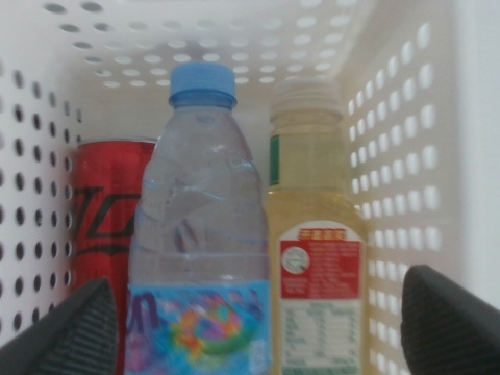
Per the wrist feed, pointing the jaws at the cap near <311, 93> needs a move up.
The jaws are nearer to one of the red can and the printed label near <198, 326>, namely the printed label.
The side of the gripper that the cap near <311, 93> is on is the right.
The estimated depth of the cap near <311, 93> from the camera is 10.2 inches.
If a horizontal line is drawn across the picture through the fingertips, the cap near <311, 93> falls above it.
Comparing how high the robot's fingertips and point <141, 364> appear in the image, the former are higher.
